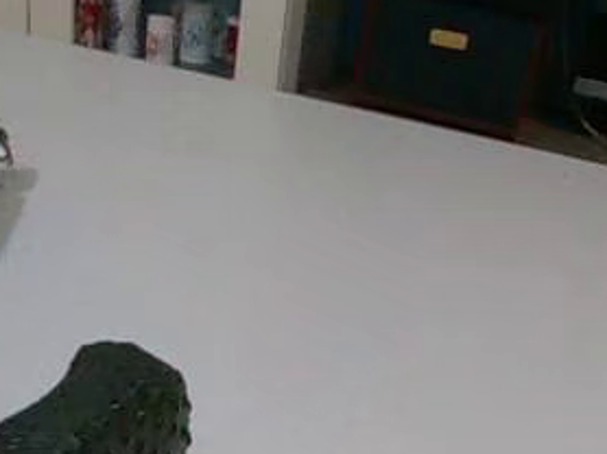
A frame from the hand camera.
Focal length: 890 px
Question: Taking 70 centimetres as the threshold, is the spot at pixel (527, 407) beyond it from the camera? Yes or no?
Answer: no

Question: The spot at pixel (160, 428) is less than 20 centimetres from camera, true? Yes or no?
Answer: yes

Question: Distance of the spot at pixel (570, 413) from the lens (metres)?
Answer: 0.340 metres

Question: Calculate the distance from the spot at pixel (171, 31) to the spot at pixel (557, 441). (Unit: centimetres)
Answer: 109.6 centimetres

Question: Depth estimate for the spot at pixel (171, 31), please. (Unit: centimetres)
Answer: 132.1 centimetres

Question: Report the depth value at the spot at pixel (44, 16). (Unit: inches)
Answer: 51.1 inches

